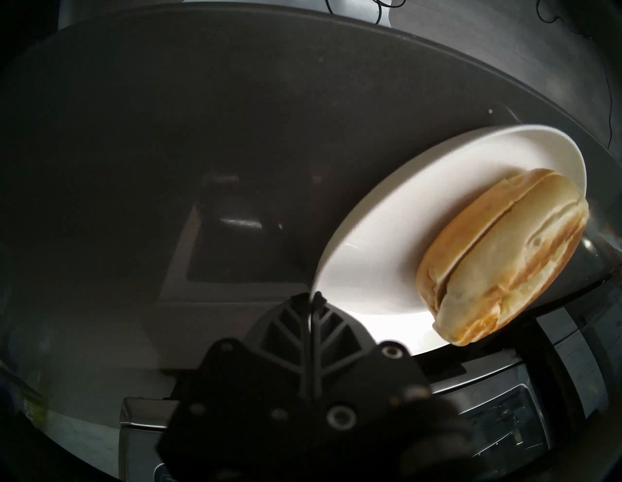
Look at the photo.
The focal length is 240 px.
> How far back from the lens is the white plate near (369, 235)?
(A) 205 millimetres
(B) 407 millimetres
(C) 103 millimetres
(C) 103 millimetres
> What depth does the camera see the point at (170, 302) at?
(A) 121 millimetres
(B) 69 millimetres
(A) 121 millimetres
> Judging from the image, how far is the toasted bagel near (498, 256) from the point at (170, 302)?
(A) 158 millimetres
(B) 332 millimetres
(A) 158 millimetres
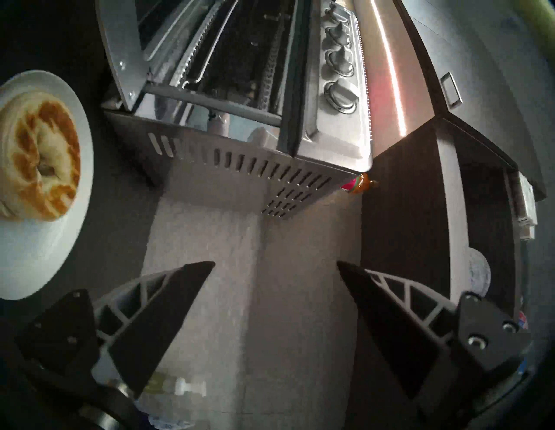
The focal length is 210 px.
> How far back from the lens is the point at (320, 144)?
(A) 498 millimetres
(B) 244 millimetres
(B) 244 millimetres
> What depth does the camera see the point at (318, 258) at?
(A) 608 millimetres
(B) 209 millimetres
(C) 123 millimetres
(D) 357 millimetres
(A) 608 millimetres
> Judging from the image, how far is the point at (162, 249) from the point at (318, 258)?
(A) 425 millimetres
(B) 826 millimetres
(A) 425 millimetres
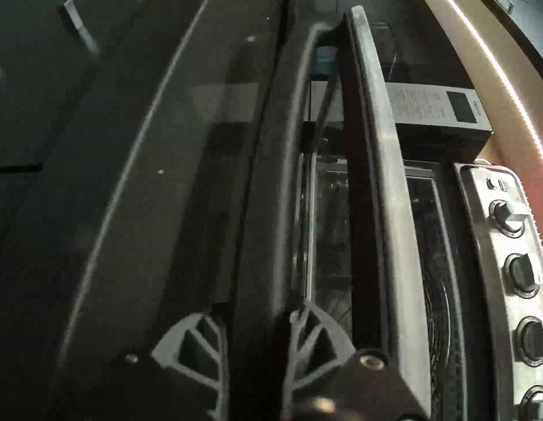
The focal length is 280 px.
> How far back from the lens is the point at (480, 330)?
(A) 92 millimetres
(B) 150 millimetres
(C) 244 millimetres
(C) 244 millimetres
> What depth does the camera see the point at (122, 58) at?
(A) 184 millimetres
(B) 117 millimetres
(B) 117 millimetres
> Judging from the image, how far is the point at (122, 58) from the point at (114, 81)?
18 millimetres
